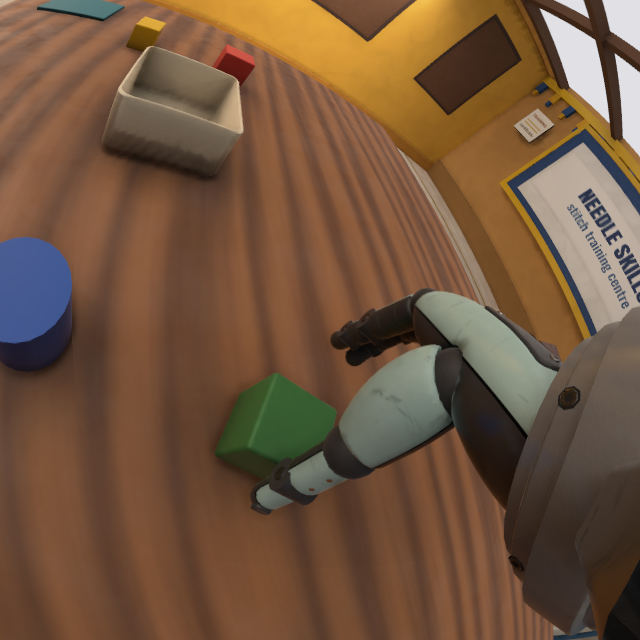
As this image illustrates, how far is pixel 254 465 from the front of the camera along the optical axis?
134 millimetres

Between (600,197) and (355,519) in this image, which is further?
(600,197)

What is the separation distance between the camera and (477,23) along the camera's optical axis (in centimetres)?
247.4

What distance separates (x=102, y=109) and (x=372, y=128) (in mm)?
671

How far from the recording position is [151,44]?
0.793 feet

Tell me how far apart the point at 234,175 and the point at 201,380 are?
0.608 ft

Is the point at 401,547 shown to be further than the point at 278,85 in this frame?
No

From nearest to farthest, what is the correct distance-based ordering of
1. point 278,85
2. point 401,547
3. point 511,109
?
point 401,547
point 278,85
point 511,109

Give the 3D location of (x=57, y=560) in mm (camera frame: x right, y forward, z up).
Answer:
(-108, 70, -99)

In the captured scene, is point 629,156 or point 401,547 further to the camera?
point 629,156

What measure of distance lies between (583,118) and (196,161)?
566.8cm

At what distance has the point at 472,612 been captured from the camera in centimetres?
19.4

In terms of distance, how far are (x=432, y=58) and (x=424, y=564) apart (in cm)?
492.9

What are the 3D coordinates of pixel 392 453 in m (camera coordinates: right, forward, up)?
(0.020, 0.079, -0.036)

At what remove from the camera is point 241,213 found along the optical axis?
23.6cm

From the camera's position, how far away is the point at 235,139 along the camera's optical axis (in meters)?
0.201

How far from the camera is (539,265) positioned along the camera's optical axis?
3.624 m

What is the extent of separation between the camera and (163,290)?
165 millimetres

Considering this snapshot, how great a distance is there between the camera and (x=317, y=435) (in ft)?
0.464

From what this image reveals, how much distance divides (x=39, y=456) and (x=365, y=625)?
21.2cm

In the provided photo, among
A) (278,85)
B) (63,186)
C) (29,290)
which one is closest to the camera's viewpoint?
(29,290)

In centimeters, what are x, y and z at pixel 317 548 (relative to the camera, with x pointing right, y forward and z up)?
(-0.1, 15.1, -13.3)

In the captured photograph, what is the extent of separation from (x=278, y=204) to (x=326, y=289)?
3.60 inches
